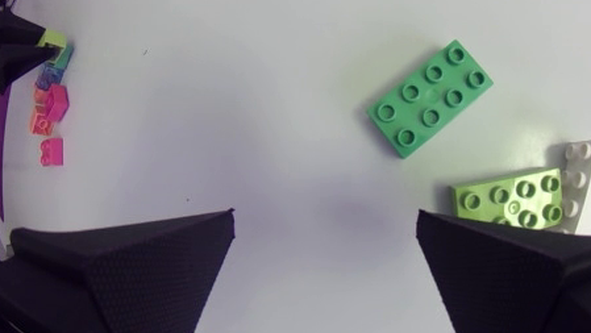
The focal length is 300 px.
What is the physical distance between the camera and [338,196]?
6.65 inches

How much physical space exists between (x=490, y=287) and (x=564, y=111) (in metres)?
0.136

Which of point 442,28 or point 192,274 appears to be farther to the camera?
point 442,28

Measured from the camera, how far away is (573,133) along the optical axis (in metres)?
0.120

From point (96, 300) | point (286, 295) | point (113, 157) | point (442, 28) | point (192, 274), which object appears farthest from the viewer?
point (113, 157)

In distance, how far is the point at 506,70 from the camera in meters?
0.134

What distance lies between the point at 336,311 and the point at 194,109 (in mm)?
164

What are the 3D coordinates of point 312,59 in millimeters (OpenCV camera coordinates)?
(10, -64, 172)

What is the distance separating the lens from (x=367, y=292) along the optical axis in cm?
16.5

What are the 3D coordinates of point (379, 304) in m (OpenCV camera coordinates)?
(0.048, 0.084, 0.162)

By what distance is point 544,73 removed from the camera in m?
0.125

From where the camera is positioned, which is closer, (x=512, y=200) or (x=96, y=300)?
(x=96, y=300)

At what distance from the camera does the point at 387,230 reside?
0.526 feet

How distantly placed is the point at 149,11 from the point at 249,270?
23.3 cm

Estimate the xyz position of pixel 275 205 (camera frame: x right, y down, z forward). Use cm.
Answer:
(-1.2, 2.4, 18.2)

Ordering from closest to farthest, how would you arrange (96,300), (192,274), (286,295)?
(96,300) < (192,274) < (286,295)

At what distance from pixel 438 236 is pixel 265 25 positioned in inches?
6.44

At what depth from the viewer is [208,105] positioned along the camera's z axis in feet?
0.649

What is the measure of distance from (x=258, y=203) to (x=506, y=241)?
147 mm

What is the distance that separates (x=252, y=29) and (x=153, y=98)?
9.7 centimetres

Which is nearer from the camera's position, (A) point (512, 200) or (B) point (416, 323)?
(A) point (512, 200)

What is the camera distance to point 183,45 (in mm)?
207

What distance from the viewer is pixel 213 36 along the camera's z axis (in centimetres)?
19.7
